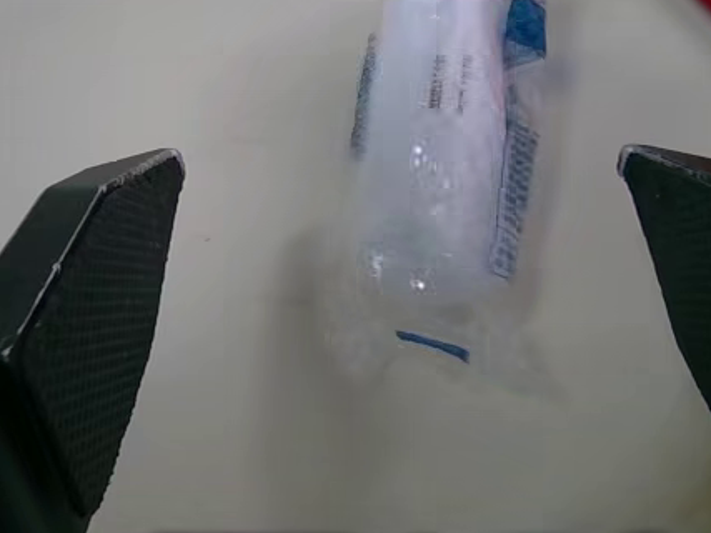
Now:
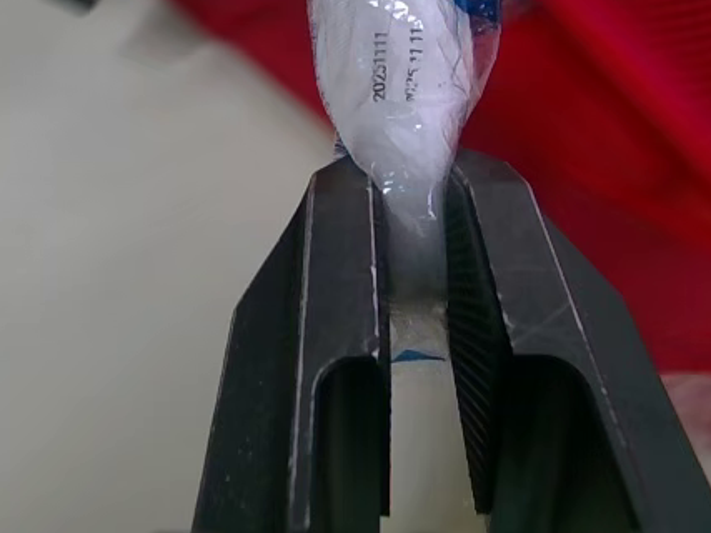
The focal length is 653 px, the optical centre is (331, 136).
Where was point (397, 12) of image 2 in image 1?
moved
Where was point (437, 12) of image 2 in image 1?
moved
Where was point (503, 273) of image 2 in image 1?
on the gripper
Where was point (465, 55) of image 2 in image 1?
moved
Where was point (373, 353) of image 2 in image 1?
on the gripper
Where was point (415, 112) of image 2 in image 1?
moved
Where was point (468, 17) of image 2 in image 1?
on the gripper
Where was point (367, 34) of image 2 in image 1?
moved
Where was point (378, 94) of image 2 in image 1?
moved
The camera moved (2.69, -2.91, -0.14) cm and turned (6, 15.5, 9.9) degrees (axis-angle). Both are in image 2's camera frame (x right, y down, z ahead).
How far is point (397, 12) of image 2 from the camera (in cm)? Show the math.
In image 1: it moved, so can't triangulate
Estimated depth ≈ 9.1 cm
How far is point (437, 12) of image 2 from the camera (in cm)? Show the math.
In image 1: it moved, so can't triangulate
Estimated depth ≈ 9.2 cm
